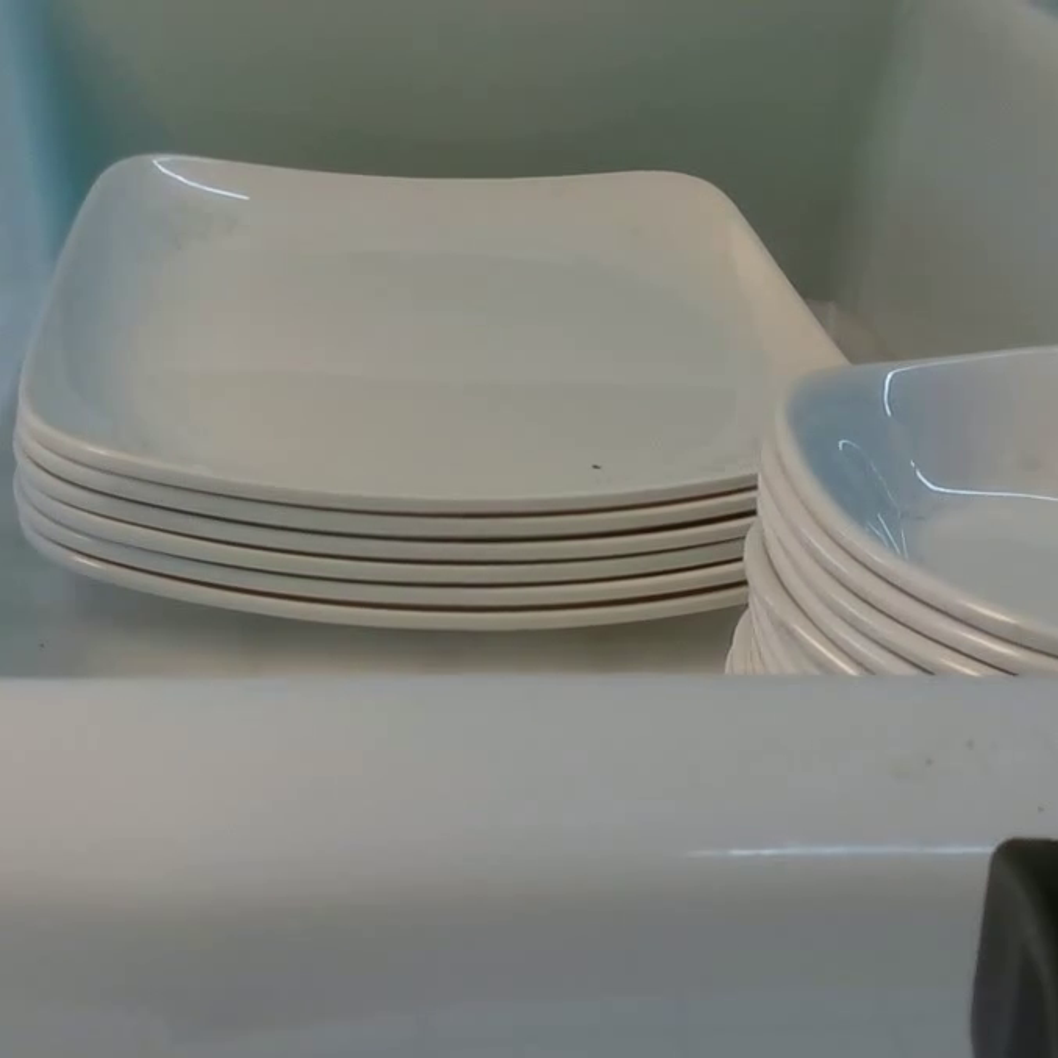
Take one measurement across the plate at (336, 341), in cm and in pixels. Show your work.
Physical size ≈ 23.3 cm
Edge pixels: (39, 326), (838, 352)
Size in pixels = √((838 − 39)² + (352 − 326)²) = 799 px
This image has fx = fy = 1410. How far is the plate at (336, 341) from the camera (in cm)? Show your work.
Distance from the camera = focal length × physical size / size in pixels = 1410 × 23.3 / 799 = 41.1 cm
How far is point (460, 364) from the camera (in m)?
0.448
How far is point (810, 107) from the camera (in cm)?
57.6
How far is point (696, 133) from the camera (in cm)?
57.8
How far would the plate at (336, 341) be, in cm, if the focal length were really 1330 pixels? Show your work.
Distance from the camera = focal length × physical size / size in pixels = 1330 × 23.3 / 799 = 38.8 cm
